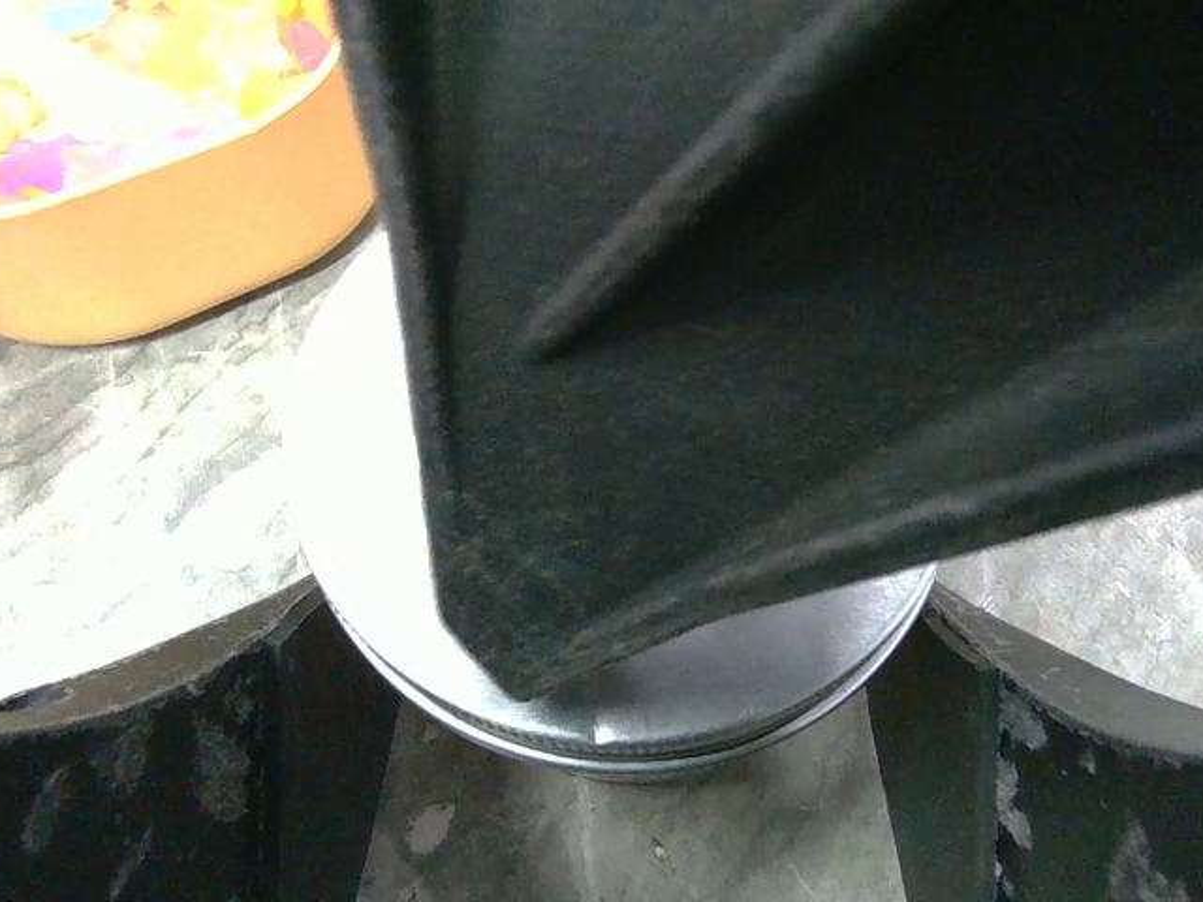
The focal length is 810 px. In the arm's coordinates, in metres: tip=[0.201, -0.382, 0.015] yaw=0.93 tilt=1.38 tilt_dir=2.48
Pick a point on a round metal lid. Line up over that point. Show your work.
Round metal lid: pixel (745, 671)
Where the gripper would land: (639, 566)
Gap right in the image ≈ 0.008 m
Gap up in the image ≈ -0.036 m
Image right, in the arm's axes = (cos(yaw), sin(yaw)) = (cos(0.93), sin(0.93)) = (0.598, 0.802)
Image up, in the arm's axes = (-sin(yaw), cos(yaw)) = (-0.802, 0.598)
Move = gap right · image right + gap up · image up = 0.008 · (0.598, 0.802) + (-0.036) · (-0.802, 0.598) = (0.034, -0.015) m
New position = tip + move = (0.201, -0.382) + (0.034, -0.015) = (0.235, -0.397) m
Distance to move = √(0.034² + (-0.015)²) = 0.037 m
Already lined up (within 0.02 m)? 0.037 ≥ 0.02, so no
